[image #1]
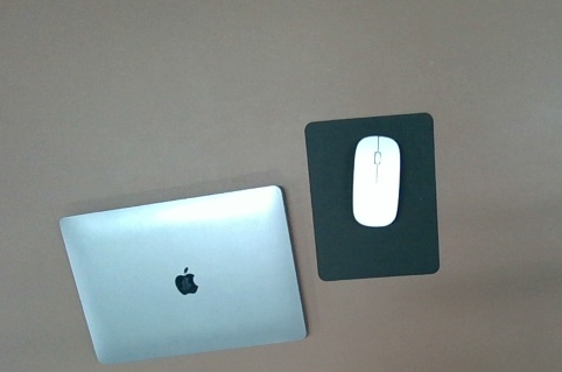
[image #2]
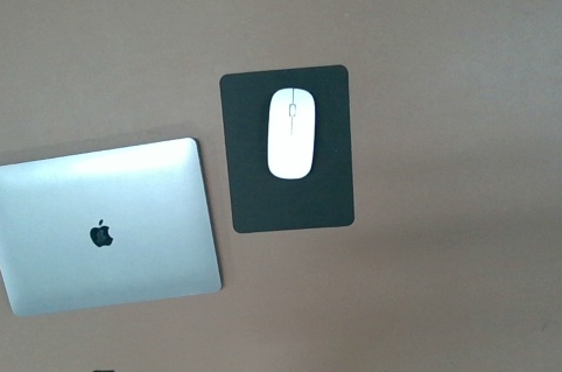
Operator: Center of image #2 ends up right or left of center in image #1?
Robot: right
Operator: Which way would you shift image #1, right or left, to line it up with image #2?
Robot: left
